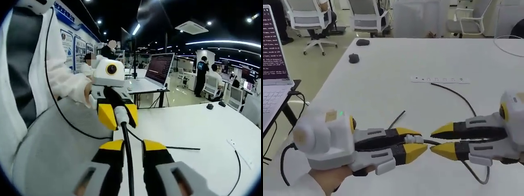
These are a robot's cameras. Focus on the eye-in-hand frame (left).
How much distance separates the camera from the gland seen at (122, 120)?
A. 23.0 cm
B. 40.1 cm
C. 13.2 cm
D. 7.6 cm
C.
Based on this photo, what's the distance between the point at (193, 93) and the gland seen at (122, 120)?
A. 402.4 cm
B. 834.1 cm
A.
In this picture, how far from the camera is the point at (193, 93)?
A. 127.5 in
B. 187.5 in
A.
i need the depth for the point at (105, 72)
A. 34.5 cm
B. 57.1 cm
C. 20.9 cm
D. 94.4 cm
C.
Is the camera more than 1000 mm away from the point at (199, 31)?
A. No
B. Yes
B.
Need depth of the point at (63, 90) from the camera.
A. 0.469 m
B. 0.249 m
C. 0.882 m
B.
